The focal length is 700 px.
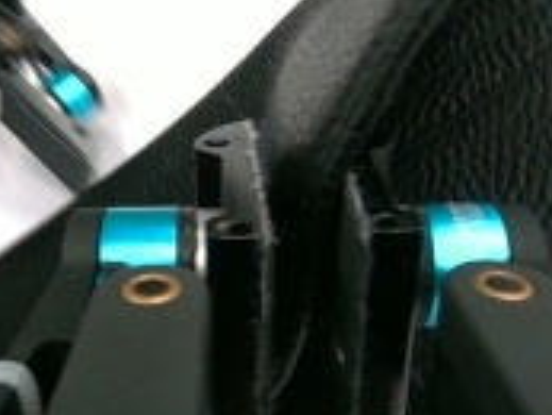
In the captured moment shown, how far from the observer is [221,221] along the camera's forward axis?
90mm

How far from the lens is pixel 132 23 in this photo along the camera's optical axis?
259 mm

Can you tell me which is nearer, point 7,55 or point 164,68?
point 7,55

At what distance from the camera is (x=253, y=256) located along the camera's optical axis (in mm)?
84

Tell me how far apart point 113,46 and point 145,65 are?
23 millimetres

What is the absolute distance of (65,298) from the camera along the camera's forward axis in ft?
0.26

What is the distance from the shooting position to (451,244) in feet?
0.28

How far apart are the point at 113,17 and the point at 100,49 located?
0.02 m

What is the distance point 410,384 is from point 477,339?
0.03m

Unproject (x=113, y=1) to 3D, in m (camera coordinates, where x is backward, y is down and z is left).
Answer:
(-0.273, -0.082, 0.065)

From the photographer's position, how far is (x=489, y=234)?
0.09 metres

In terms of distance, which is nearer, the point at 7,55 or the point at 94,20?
the point at 7,55

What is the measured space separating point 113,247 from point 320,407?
58 millimetres

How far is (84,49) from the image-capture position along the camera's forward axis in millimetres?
258

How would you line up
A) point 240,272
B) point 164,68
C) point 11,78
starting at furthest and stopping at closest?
point 164,68
point 11,78
point 240,272

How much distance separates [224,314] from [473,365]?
0.03 metres

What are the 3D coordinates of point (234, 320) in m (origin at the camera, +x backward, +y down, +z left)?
(-0.086, 0.014, 0.005)

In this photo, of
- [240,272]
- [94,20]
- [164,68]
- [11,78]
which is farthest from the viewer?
[94,20]

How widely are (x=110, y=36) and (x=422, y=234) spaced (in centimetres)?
20.2

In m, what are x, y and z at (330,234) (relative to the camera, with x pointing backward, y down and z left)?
(-0.100, 0.004, -0.008)

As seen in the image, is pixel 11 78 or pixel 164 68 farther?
pixel 164 68

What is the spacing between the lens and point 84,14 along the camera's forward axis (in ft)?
0.90

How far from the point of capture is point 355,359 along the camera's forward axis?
0.09m
